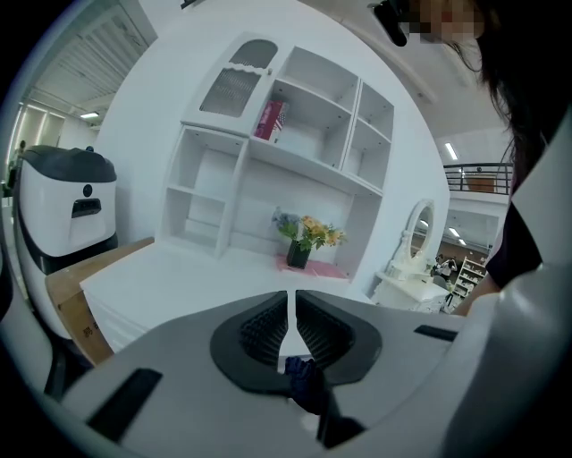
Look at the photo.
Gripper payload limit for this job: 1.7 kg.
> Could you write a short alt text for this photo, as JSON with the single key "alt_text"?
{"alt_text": "Fisheye view past a gripper of a white desk and shelves with a vase of flowers"}
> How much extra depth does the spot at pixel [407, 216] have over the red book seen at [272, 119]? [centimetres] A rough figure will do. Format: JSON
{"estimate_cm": 54}
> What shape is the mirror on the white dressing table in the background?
The mirror is oval.
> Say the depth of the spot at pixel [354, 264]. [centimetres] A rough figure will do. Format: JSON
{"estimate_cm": 71}
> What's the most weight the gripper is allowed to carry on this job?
The gripper may carry up to 1.7 kg.
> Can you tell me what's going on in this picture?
A gripper-mounted camera looks toward a white desk with a shelving hutch, where a dark vase of colorful flowers sits on a pink cloth, with a person partly visible at the right.
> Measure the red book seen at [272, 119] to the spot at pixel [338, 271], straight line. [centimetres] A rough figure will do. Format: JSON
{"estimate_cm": 89}
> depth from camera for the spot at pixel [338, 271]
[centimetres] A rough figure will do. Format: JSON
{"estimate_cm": 78}
